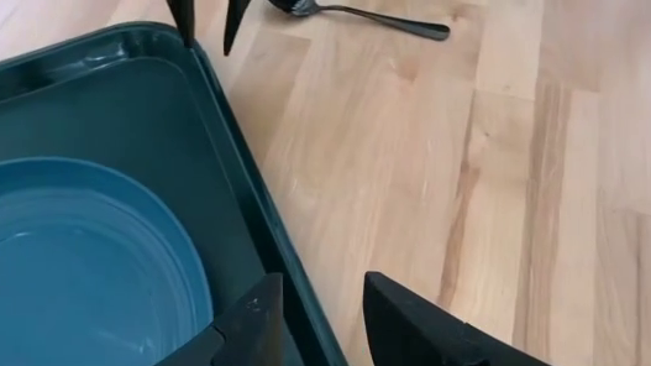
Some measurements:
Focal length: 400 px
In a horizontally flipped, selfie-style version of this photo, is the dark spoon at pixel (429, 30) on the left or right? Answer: Left.
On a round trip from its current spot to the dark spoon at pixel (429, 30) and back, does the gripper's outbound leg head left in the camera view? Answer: No.
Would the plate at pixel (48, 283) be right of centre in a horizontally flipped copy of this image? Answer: Yes.
